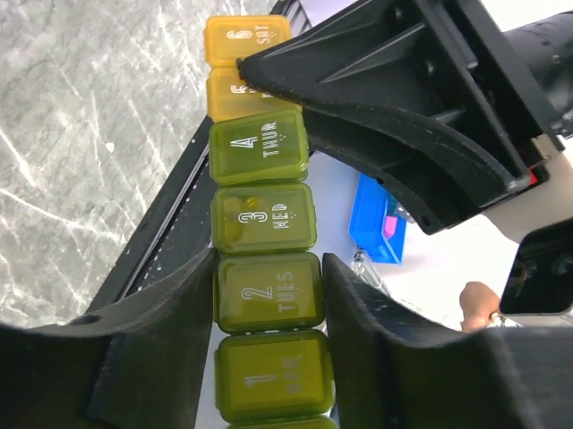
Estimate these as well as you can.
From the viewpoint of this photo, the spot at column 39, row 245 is 0.304 meters away.
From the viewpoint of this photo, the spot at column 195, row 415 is 0.112 meters away.
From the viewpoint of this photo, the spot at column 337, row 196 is 0.794 meters away.
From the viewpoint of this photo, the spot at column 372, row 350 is 0.063 meters away.
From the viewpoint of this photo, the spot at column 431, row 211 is 0.173 meters away.
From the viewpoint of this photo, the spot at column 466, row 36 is 0.145 meters away.
